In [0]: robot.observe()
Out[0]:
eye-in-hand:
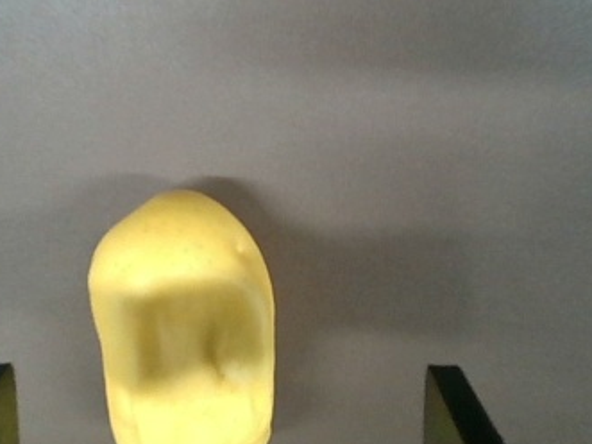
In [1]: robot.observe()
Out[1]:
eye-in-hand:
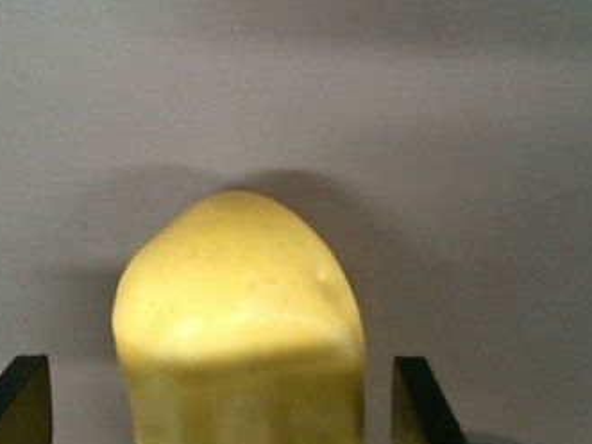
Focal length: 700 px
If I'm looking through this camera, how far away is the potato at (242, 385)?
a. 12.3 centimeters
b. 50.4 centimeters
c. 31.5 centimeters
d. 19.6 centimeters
a.

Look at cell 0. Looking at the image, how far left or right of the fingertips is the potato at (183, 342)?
Left: 1.1 centimeters

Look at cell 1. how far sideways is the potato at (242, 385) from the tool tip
Right: 0.6 centimeters

